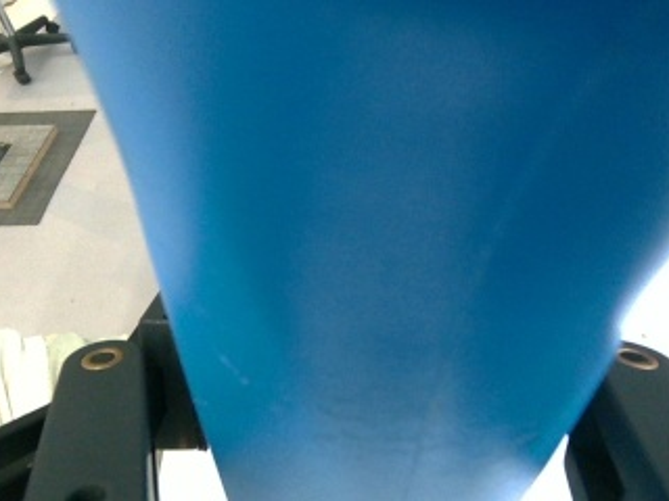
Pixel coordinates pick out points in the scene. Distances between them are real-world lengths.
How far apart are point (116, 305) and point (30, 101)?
1.175 meters

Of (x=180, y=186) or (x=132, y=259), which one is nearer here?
(x=180, y=186)

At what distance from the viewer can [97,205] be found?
1302 millimetres

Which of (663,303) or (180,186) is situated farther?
(663,303)

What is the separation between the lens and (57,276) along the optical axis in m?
1.120

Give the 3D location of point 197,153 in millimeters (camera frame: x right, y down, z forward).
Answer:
(-12, -9, 40)

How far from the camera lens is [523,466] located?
0.253 ft

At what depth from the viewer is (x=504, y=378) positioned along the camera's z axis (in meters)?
0.059

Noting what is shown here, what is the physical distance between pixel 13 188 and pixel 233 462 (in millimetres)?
1624

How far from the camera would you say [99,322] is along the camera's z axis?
3.373ft

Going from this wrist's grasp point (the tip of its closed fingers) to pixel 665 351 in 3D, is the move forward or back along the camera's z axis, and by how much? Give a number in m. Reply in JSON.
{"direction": "forward", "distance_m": 0.175}

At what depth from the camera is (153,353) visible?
0.264ft

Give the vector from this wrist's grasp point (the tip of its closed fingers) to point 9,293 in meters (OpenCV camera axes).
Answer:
(-0.825, 0.101, 0.968)

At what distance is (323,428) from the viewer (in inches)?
2.57

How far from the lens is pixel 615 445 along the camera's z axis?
6.6 cm

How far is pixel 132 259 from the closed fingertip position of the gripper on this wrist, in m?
1.176

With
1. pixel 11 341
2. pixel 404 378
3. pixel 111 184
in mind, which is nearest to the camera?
pixel 404 378

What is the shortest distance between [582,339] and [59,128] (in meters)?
1.878

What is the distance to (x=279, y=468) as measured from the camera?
7.5 cm

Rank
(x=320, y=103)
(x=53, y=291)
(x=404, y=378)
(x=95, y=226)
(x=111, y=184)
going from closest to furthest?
(x=320, y=103), (x=404, y=378), (x=53, y=291), (x=95, y=226), (x=111, y=184)

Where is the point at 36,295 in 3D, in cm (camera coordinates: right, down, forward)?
(-75.1, 11.3, 107.8)

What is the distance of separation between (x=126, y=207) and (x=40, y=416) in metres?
1.358

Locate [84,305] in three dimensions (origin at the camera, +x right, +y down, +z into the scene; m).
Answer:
(-0.611, 0.136, 1.058)

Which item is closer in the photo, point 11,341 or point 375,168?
point 375,168

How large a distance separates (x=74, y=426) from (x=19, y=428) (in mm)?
19

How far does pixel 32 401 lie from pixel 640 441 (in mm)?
397

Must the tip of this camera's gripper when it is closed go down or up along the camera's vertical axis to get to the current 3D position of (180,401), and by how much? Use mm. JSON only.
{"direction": "down", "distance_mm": 19}
